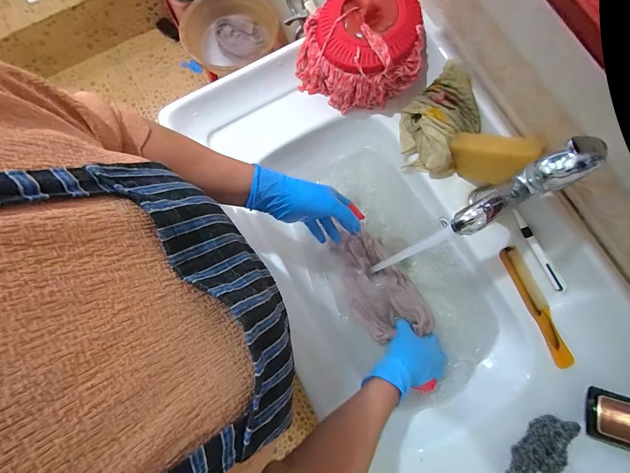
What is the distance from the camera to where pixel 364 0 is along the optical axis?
1.486 feet

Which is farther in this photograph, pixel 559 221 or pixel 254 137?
pixel 254 137

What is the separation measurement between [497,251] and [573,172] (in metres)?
0.194

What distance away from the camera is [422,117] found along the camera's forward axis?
0.505 m

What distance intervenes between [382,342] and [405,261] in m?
0.156

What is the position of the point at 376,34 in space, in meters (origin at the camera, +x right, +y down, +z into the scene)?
(0.096, -0.314, 0.471)

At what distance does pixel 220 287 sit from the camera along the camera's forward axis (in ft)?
0.721

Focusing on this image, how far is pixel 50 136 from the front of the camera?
0.190m

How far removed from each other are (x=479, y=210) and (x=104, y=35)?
199.7cm

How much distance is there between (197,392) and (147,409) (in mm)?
27

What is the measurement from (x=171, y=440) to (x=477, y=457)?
0.494 metres

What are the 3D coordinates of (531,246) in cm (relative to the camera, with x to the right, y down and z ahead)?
(35.6, 1.6, 50.0)

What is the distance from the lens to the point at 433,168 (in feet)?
1.669

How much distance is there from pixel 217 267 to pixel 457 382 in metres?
0.489

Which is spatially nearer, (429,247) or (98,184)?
(98,184)

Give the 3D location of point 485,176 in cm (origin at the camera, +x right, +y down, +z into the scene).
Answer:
(25.9, -9.2, 46.0)

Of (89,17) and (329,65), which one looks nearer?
(329,65)

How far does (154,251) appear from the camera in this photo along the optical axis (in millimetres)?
192

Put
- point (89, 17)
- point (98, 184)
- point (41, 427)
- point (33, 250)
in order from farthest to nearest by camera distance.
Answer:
point (89, 17) > point (98, 184) > point (33, 250) > point (41, 427)

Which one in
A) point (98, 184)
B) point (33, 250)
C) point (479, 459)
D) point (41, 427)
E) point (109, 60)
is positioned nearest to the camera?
point (41, 427)

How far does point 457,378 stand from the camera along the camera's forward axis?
524mm

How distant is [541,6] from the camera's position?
378mm

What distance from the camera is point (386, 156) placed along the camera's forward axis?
596mm
